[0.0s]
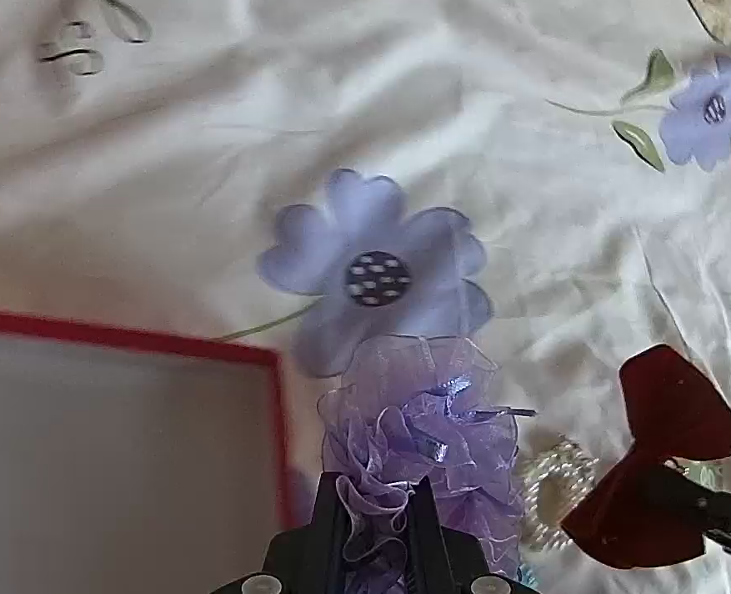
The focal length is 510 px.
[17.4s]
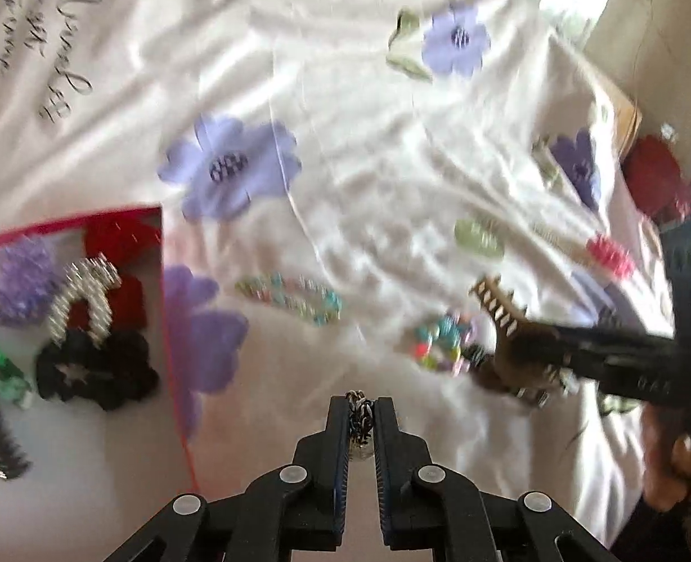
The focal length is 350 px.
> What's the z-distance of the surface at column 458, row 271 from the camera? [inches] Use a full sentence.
Along the camera's viewing axis, the surface at column 458, row 271 is 13.1 inches out.
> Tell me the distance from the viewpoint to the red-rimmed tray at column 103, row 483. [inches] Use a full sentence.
Seen from the camera, the red-rimmed tray at column 103, row 483 lies at a depth of 5.6 inches.
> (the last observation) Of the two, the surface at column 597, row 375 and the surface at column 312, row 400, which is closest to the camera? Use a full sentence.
Of the surface at column 597, row 375 and the surface at column 312, row 400, the lower depth value goes to the surface at column 597, row 375.
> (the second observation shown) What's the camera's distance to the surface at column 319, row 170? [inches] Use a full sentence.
The surface at column 319, row 170 is at a depth of 15.1 inches.
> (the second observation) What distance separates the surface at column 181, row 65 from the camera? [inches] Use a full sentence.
Measured from the camera, the surface at column 181, row 65 is 14.0 inches away.
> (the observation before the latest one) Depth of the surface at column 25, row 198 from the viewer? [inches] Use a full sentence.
The photo places the surface at column 25, row 198 at a depth of 9.8 inches.
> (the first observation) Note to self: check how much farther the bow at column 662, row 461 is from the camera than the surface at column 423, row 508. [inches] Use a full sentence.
The bow at column 662, row 461 is farther from the camera than the surface at column 423, row 508 by 5.9 inches.
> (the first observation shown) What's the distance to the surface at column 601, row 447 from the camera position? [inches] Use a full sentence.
The scene depth at the surface at column 601, row 447 is 12.4 inches.
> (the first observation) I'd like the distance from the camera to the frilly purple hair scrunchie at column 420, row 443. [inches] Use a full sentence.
From where the picture was taken, the frilly purple hair scrunchie at column 420, row 443 is about 4.1 inches away.
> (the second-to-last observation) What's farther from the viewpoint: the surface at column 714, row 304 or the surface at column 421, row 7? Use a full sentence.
Between the surface at column 714, row 304 and the surface at column 421, row 7, the greater distance from the camera belongs to the surface at column 714, row 304.
